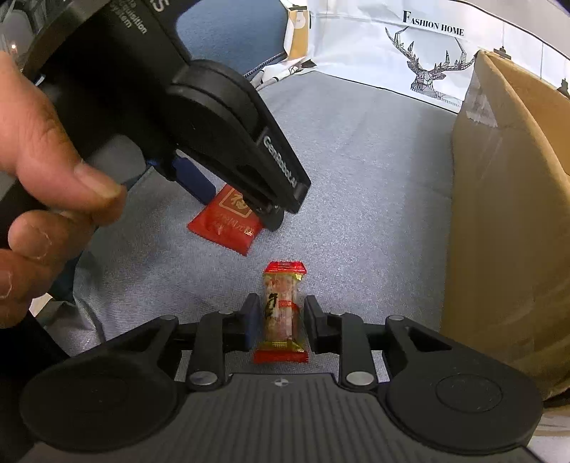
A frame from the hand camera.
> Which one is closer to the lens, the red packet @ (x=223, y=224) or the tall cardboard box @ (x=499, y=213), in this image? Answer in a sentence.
That would be the tall cardboard box.
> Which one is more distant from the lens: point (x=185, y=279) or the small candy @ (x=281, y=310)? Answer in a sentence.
The more distant is point (x=185, y=279).
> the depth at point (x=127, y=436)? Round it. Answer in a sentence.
I'd estimate 3 centimeters.
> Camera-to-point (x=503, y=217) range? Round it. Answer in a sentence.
It's 11 centimeters away.
